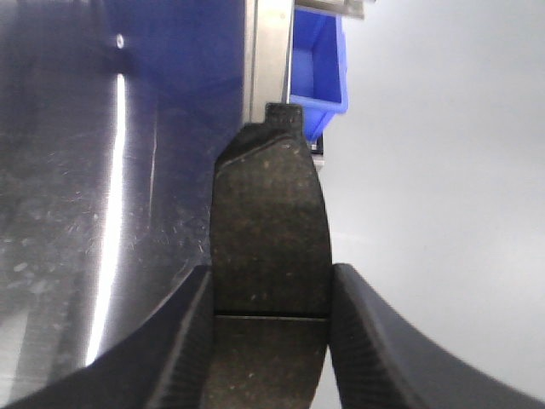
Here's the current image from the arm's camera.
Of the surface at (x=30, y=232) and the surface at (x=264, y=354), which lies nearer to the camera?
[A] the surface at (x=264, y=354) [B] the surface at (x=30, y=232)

A

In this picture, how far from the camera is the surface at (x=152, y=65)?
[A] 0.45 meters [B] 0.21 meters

A

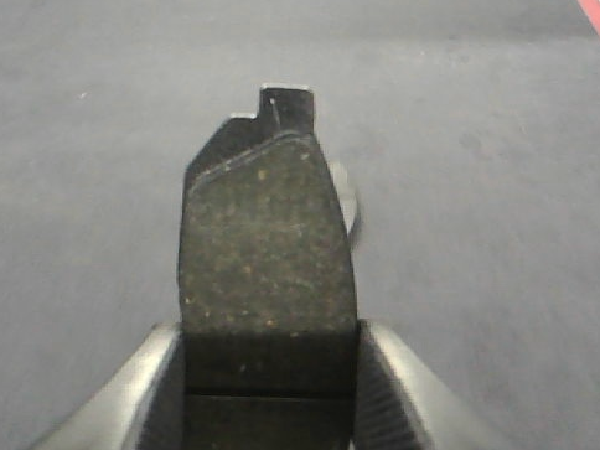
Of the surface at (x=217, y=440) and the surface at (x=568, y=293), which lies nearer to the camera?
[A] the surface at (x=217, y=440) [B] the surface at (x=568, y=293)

A

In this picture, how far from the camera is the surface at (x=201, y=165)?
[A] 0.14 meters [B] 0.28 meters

A

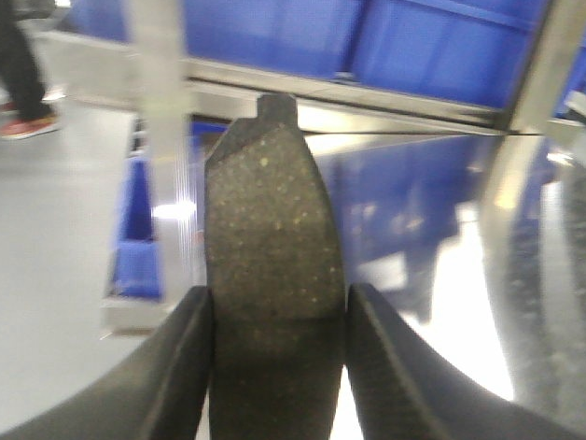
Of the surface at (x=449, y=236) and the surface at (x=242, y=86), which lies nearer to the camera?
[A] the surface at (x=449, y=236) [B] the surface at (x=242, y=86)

A

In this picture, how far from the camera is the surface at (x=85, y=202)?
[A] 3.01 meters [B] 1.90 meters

B

